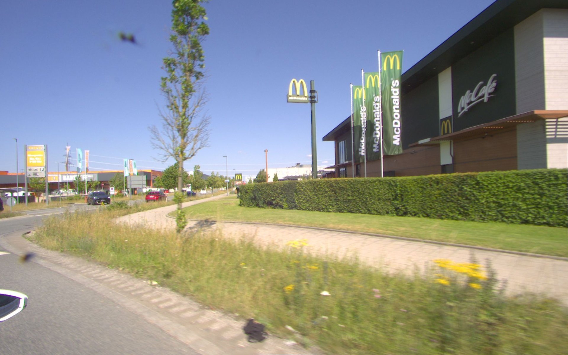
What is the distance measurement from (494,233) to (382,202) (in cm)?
462

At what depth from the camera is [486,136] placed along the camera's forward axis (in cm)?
1649

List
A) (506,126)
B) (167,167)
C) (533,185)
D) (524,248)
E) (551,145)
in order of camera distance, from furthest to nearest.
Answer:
1. (167,167)
2. (506,126)
3. (551,145)
4. (533,185)
5. (524,248)

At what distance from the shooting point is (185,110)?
663cm

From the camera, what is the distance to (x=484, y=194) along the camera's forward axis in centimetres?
972

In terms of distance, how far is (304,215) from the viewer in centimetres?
1296

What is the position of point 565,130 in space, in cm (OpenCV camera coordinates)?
(1261, -224, 1303)

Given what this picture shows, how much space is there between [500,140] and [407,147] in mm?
9894

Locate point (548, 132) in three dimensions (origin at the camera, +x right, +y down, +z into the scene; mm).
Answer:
(11805, -2180, 12984)

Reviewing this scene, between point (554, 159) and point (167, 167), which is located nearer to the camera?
point (554, 159)

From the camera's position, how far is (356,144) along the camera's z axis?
2628 centimetres

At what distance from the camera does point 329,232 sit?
8681 millimetres

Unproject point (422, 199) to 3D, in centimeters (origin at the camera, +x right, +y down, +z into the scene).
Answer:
(531, 60, 1120)

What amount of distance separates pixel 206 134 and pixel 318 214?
7.62 m

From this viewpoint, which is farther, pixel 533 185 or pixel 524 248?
pixel 533 185

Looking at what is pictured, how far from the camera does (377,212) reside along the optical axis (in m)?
12.6

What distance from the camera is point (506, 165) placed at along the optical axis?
1522 cm

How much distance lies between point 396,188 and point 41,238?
12334 mm

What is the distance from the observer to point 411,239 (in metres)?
7.27

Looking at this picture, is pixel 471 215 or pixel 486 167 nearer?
pixel 471 215

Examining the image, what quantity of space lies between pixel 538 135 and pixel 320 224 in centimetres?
1164

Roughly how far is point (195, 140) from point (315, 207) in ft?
30.5

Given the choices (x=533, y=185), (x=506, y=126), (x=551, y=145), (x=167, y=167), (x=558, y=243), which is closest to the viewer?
(x=558, y=243)
